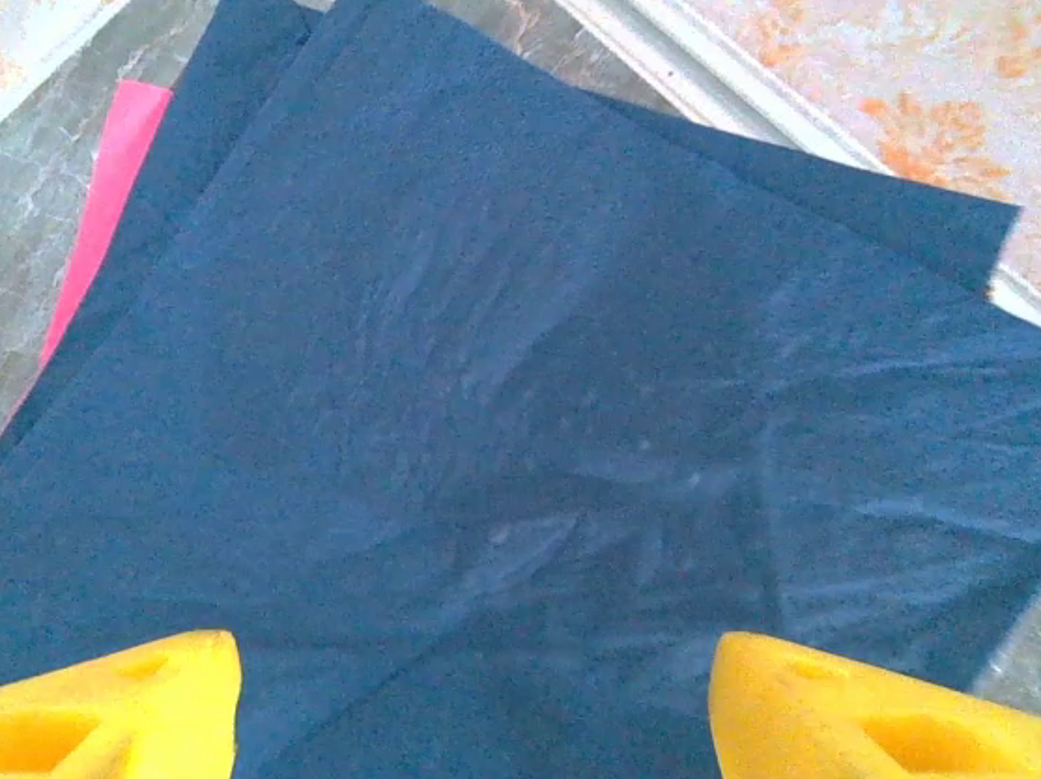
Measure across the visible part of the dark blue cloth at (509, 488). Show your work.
True span ~ 21.3 cm
Endpoints: (74, 333), (984, 658)
Span in the image = sqrt((984 - 74)**2 + (658 - 333)**2) = 966 px
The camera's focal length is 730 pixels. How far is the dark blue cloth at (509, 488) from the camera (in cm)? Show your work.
Distance = focal length * true span / span in the image = 730 * 21.3 / 966 = 16.1 cm
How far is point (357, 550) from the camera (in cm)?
16.0
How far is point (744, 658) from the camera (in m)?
0.083
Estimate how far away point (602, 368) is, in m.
0.157
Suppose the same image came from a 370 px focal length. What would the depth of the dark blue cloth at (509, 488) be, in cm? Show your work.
Distance = focal length * true span / span in the image = 370 * 21.3 / 966 = 8.2 cm
